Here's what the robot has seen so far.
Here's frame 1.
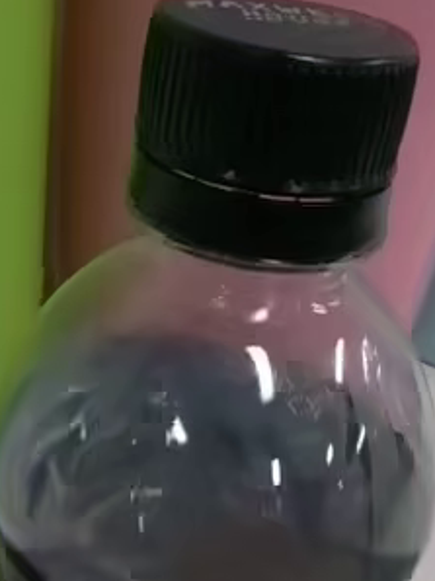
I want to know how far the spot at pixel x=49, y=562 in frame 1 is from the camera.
3.8 inches
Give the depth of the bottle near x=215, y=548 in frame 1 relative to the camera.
3.6 inches
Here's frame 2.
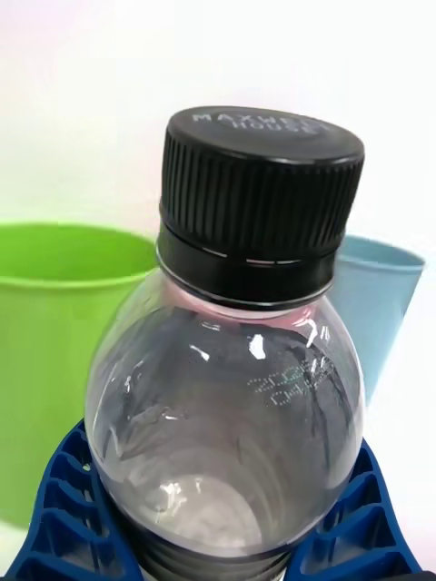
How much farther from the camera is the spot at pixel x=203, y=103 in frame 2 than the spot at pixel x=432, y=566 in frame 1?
4.2 inches
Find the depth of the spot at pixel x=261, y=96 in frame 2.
15.5 inches
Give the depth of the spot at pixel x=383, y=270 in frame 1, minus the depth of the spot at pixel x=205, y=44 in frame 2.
-3.8 inches
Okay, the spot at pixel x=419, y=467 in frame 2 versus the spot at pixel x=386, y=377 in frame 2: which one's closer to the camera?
The spot at pixel x=419, y=467 in frame 2
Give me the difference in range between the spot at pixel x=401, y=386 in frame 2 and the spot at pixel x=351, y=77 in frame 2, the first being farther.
5.9 inches
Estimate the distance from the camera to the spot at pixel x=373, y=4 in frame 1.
8.0 inches
